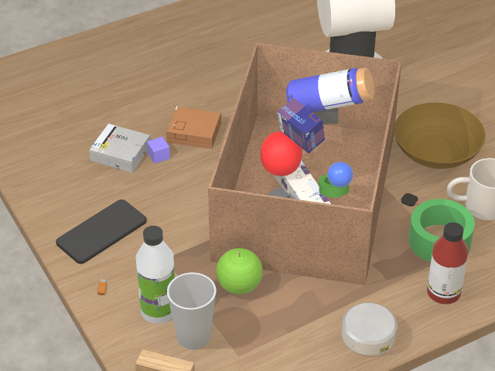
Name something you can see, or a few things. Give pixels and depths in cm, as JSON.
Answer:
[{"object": "bowl", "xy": [439, 134], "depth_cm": 236.3}, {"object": "key", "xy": [410, 199], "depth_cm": 224.4}]

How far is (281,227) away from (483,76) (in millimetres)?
657

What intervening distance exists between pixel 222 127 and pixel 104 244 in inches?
14.20

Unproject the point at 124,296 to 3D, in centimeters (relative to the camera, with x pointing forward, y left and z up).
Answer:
(208.8, 19.9, -18.0)

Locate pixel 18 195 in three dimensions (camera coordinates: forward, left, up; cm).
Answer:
(225.7, 40.2, -1.7)

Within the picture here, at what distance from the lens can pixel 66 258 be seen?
2.149 metres

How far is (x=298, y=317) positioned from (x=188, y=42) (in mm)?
743

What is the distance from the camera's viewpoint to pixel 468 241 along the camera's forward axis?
6.979 feet

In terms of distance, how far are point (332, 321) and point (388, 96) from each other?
0.471 metres

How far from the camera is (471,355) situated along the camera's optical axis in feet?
9.806

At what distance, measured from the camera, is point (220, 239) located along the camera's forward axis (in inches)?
82.65

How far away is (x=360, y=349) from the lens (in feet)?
6.530

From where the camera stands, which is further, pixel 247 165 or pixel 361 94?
pixel 247 165

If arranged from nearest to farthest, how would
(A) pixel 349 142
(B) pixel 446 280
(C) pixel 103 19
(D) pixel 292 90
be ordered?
(B) pixel 446 280
(D) pixel 292 90
(A) pixel 349 142
(C) pixel 103 19

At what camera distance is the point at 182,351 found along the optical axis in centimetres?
200.7

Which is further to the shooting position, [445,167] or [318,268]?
[445,167]

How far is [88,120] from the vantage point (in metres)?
2.401

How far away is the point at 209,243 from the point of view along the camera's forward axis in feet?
6.930
